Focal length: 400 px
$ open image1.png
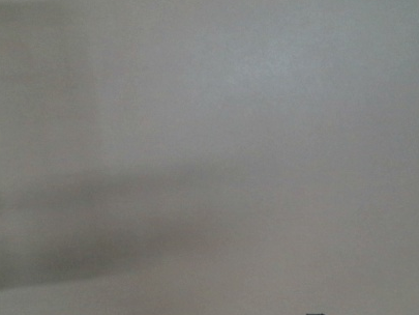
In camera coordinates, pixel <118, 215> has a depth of 61.5 cm.
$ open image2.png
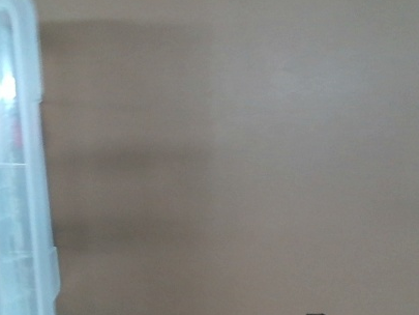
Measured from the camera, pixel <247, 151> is 51.8 cm away.
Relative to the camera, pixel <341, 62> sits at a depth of 50.7 cm.
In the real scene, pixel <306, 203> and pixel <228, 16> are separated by 25.8 cm, point to point.
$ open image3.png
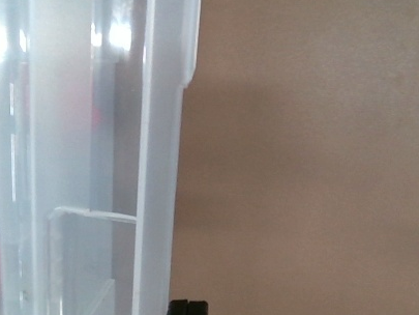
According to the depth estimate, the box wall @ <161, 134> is 22.2 cm from the camera.
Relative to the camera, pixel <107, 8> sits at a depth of 30.0 cm.
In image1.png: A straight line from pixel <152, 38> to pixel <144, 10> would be 4.0 cm long.
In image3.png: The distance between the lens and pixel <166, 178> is 23.3 cm.
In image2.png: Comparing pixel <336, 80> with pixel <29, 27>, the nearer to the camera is pixel <29, 27>.
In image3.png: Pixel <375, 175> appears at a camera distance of 30.6 cm.
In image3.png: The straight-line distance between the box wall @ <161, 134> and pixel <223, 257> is 15.5 cm.
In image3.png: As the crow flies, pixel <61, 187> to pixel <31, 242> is 4.2 cm.
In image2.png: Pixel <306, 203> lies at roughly 52.4 cm from the camera.
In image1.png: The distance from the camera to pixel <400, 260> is 61.7 cm.
